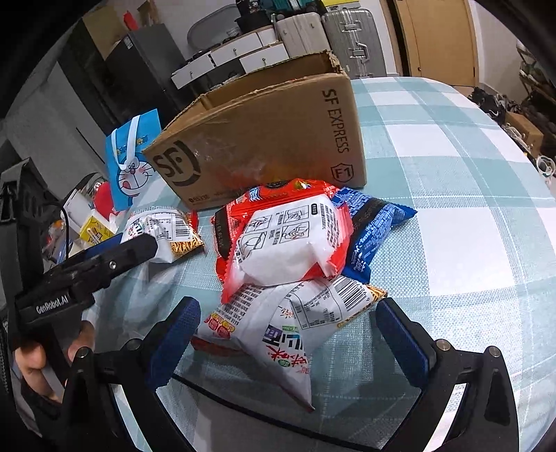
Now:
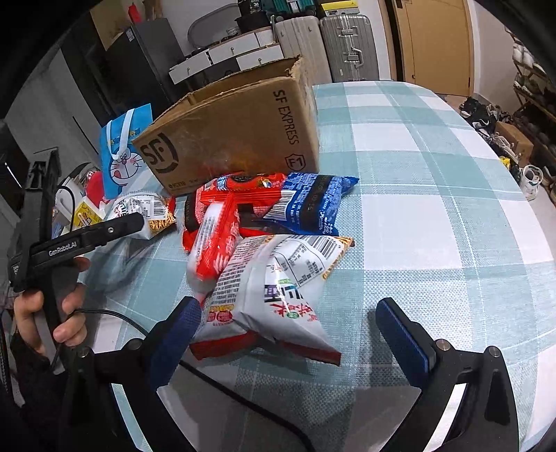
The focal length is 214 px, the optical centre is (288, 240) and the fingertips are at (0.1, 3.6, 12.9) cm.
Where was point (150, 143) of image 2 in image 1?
[165, 153]
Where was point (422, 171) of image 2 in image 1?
[468, 180]
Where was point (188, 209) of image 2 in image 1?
[220, 231]
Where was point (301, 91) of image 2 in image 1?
[351, 90]
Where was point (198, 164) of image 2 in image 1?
[225, 176]
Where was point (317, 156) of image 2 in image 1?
[364, 166]
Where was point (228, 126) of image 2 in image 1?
[264, 131]
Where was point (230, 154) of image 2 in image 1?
[263, 163]
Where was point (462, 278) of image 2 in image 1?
[515, 296]
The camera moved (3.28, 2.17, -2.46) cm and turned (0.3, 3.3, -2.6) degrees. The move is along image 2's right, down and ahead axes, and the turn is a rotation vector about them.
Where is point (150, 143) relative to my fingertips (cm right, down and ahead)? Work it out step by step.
In image 1: (165, 153)
Lens distortion: too large to triangulate
Depth ≈ 19.7 cm
Right of the camera ≈ -16.4 cm
Down from the camera ≈ -11.6 cm
From the fingertips = (right, down, depth) − fingertips = (-16.4, -11.6, 19.7) − (0.1, 3.6, 12.9) = (-16.5, -15.2, 6.8) cm
Would closing now pinch that exact spot? no
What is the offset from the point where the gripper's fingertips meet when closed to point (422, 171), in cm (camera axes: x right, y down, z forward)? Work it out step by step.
In image 1: (468, 180)
Lens distortion: too large to triangulate
Depth ≈ 19.1 cm
Right of the camera ≈ 14.7 cm
Down from the camera ≈ -7.5 cm
From the fingertips = (right, down, depth) − fingertips = (14.7, -7.5, 19.1) − (0.1, 3.6, 12.9) = (14.6, -11.1, 6.2) cm
Would closing now pinch that exact spot? no
